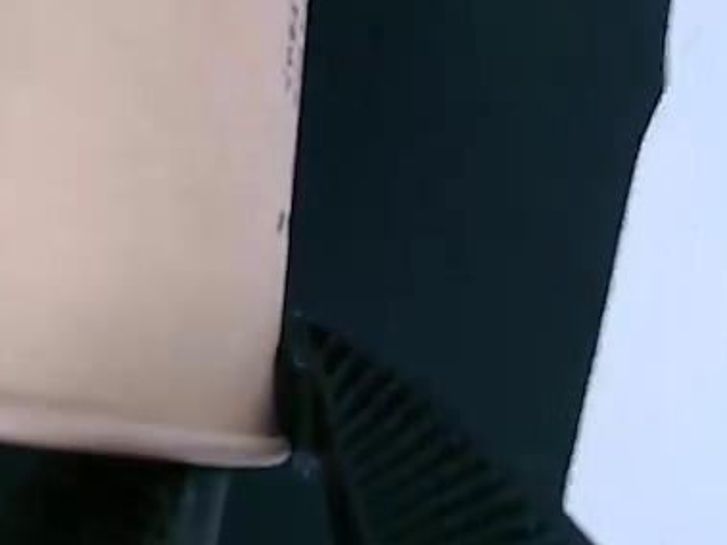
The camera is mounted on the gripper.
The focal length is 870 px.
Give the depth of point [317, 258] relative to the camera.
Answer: 24.3 cm
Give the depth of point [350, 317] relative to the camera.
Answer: 25.5 cm
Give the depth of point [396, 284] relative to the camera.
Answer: 26.4 cm
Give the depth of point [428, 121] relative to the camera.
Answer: 25.9 cm
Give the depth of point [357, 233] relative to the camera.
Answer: 25.1 cm
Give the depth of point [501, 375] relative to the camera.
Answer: 30.3 cm
